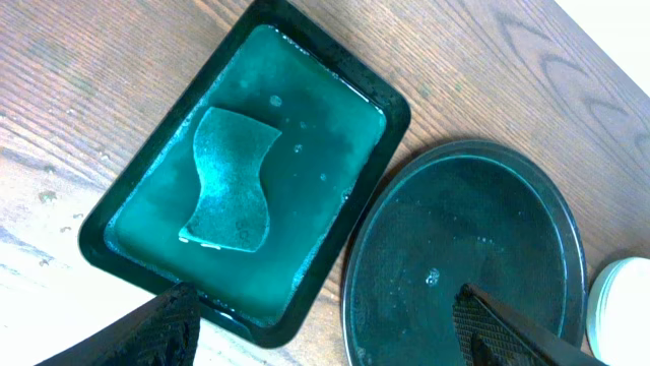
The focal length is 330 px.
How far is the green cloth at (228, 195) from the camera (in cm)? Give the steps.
Actual span ~ 12.5 cm
Edge pixels: (221, 248), (241, 114)
Span in the image = sqrt((241 - 221)**2 + (248 - 114)**2) = 135 px
Distance = focal length * actual span / span in the image = 330 * 12.5 / 135 = 30.6 cm
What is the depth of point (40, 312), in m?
0.254
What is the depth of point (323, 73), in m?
0.345
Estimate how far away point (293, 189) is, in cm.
32.8
